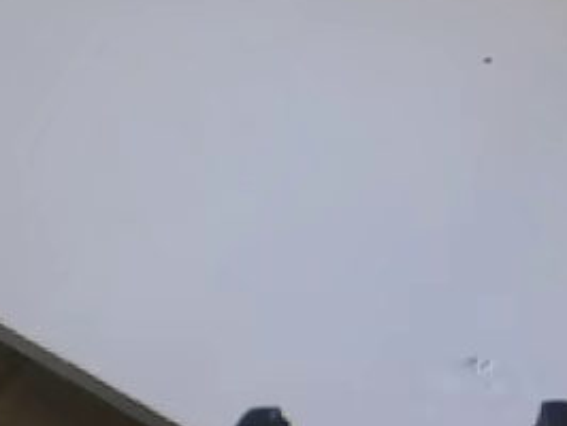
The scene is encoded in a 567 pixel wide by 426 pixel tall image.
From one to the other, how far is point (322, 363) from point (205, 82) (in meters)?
0.153

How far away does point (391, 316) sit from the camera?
388 mm

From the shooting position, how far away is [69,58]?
0.484 m

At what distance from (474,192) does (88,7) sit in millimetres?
207

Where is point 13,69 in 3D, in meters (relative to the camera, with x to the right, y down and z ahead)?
(-0.117, -0.063, 0.482)

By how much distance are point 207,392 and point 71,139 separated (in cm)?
13.8

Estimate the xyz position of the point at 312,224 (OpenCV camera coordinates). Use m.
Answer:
(0.011, 0.005, 0.417)

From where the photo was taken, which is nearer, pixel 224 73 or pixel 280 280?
pixel 280 280

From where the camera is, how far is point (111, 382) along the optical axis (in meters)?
0.380

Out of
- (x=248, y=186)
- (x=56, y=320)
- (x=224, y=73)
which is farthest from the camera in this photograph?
(x=224, y=73)

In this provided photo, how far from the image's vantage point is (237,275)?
0.404m

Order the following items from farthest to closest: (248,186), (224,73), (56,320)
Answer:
1. (224,73)
2. (248,186)
3. (56,320)

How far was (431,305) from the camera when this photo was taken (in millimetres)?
389

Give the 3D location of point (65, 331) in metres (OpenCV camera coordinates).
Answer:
(-0.079, 0.043, 0.395)

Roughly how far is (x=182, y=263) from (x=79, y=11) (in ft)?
0.514

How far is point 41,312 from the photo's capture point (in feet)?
1.315

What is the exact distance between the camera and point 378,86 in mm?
462

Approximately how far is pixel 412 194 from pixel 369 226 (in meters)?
0.024

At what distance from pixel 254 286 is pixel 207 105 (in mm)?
98

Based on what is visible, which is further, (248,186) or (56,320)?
(248,186)

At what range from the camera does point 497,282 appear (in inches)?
15.47

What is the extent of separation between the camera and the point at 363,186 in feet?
1.400
